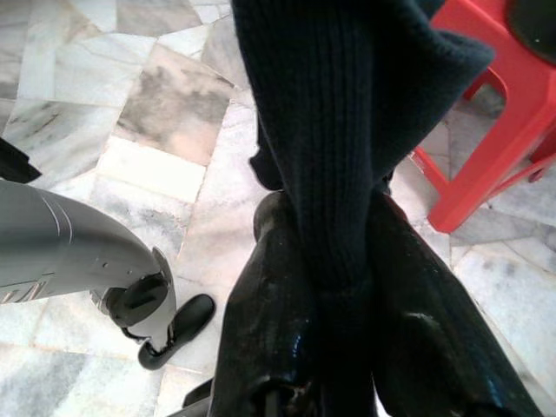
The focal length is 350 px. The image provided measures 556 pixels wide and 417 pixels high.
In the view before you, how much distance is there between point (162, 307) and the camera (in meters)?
0.437

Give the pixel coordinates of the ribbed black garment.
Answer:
(338, 104)

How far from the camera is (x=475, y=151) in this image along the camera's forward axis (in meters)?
0.655

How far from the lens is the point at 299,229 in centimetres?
6.5

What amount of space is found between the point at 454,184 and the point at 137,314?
25.34 inches

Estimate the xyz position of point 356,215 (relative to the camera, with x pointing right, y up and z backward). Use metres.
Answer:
(0.013, -0.002, -0.060)

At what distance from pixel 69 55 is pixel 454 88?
133.5 cm

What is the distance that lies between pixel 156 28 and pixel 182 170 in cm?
55.2

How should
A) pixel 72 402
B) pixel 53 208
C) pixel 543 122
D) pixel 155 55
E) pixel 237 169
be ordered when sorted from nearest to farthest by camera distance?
pixel 53 208
pixel 543 122
pixel 72 402
pixel 237 169
pixel 155 55

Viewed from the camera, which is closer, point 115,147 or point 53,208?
point 53,208

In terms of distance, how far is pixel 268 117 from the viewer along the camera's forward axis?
62 millimetres

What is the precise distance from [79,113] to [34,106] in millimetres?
148

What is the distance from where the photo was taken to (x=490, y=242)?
823 millimetres

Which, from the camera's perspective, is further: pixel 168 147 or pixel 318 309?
pixel 168 147

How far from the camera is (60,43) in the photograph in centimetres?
113.0

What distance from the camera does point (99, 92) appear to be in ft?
3.401

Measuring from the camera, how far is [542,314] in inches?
29.85

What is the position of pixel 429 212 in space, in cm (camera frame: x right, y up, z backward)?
(36.3, -1.5, -85.7)
